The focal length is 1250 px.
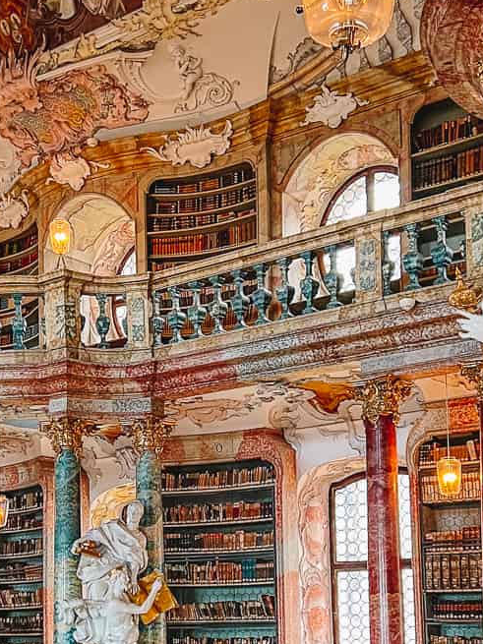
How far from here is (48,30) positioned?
60.8 ft

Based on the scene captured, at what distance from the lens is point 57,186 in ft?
66.0

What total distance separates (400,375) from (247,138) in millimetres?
5498

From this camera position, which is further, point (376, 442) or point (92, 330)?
point (92, 330)

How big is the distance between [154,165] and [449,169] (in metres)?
5.02

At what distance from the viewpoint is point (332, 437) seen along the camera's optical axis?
18.5 metres

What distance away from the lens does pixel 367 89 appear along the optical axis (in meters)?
17.1

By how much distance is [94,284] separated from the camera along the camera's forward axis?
56.0 feet

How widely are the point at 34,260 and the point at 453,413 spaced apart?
7715 mm

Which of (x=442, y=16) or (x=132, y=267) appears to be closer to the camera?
(x=442, y=16)

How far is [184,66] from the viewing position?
17956 millimetres

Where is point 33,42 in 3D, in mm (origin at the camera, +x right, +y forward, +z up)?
(-3113, 18698, 4189)

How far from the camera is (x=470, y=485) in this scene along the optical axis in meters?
16.5

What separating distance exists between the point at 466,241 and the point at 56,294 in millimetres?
6212

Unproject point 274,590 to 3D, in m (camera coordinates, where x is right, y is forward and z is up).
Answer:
(0.50, 18.54, -3.99)

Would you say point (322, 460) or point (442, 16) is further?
point (322, 460)

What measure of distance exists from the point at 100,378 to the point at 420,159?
17.0 feet

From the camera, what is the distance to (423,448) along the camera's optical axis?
680 inches

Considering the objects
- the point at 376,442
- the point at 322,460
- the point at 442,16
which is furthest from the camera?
the point at 322,460

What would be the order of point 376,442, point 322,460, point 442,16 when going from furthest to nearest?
1. point 322,460
2. point 376,442
3. point 442,16

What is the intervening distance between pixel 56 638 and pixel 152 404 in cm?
336

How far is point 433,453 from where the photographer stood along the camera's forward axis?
1713cm

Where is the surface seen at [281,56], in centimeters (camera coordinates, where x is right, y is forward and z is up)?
(57, 1764, 375)
